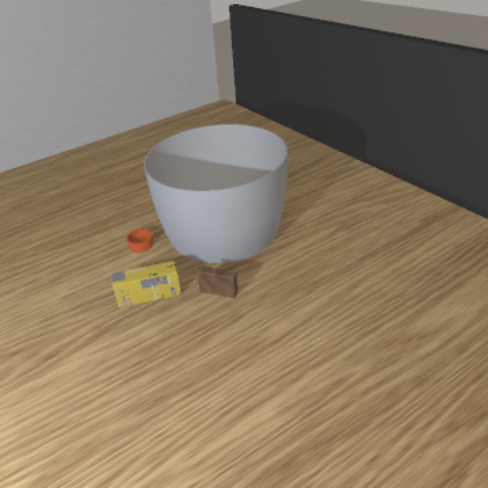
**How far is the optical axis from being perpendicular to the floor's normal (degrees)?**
37

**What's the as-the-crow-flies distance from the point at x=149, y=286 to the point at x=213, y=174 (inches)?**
11.0

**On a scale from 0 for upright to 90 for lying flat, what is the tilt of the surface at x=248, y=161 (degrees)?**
6

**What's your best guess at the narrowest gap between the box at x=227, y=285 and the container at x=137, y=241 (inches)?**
5.2

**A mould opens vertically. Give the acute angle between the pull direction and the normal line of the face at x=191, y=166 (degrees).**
84

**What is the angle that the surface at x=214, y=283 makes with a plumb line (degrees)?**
0

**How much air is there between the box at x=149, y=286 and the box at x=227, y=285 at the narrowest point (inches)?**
1.1

